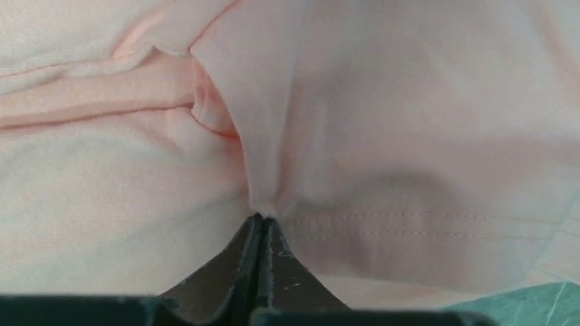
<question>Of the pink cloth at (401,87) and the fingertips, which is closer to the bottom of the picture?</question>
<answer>the fingertips</answer>
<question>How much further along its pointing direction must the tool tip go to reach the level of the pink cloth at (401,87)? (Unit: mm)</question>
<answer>37 mm</answer>
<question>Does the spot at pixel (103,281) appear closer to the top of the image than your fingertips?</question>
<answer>no</answer>
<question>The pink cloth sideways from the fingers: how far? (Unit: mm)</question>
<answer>right 48 mm</answer>
